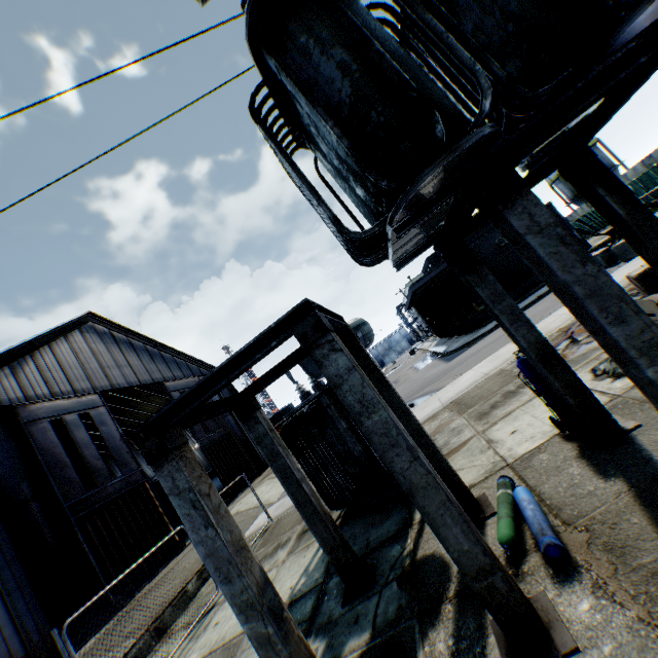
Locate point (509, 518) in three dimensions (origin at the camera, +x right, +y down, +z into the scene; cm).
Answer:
(225, 236, 409)

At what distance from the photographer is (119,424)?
33.5 metres

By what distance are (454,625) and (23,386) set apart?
70.8 ft

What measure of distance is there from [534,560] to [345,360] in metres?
3.05

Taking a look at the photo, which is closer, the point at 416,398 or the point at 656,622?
the point at 656,622

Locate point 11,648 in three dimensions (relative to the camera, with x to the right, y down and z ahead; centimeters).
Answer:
(-1068, 1075, 1108)

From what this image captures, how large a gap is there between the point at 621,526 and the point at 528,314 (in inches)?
695

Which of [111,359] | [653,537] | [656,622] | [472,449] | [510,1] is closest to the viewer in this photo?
[656,622]

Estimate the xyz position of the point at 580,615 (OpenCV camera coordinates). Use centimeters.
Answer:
(213, 243, 279)

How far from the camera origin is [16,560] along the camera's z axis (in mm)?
12531

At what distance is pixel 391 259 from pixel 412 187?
1875 millimetres

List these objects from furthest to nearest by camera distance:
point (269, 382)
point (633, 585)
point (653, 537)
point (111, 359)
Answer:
point (111, 359) → point (269, 382) → point (653, 537) → point (633, 585)

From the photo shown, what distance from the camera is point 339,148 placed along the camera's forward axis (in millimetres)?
3785

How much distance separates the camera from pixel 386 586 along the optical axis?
481 cm

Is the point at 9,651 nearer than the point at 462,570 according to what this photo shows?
No

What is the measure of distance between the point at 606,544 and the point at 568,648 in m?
1.10

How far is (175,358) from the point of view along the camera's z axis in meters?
29.4

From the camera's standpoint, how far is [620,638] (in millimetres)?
2471

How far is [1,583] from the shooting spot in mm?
11820

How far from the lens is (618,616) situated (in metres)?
2.61

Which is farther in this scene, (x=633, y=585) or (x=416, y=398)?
(x=416, y=398)

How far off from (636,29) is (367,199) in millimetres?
2860

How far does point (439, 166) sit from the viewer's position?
2.94m
